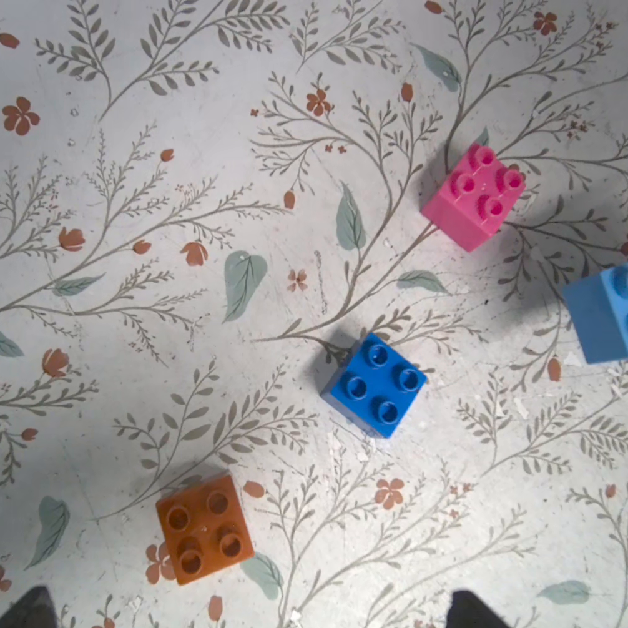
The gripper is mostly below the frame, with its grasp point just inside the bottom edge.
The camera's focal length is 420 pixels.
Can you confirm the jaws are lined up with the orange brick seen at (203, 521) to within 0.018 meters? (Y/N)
N

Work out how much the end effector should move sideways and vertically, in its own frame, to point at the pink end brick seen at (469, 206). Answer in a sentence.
To line the gripper up with the pink end brick seen at (469, 206) in its own frame, it should move 0.094 meters right and 0.065 meters up.

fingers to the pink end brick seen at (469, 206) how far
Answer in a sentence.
The pink end brick seen at (469, 206) is located 0.182 meters from the end effector's fingertips.

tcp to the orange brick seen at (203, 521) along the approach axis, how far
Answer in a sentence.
Only counting the approach direction, the orange brick seen at (203, 521) is forward of the fingertip plane by 0.061 meters.

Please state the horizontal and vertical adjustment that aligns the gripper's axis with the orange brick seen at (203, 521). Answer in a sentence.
The sideways and vertical offset from the gripper's axis to the orange brick seen at (203, 521) is 0.024 meters left and 0.035 meters down.

